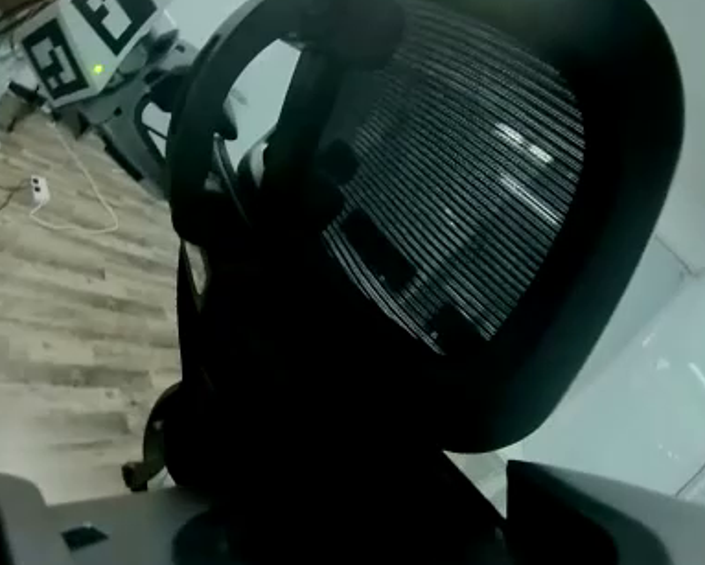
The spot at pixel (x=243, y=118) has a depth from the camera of 2.70 metres.
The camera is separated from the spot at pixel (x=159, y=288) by 1.56 metres.
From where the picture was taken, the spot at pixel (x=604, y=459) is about 0.59 metres away.
